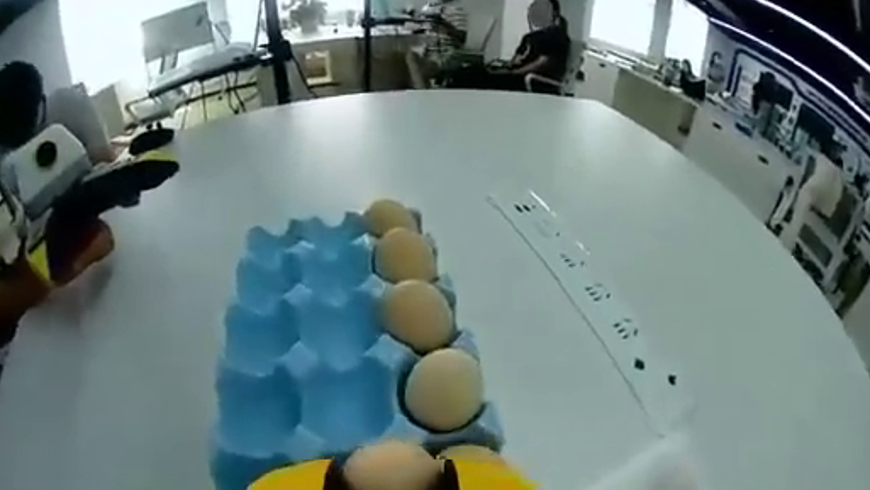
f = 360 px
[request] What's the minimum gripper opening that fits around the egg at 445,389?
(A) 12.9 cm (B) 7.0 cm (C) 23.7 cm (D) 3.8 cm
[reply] D
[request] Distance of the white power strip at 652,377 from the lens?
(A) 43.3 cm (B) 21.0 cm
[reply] B
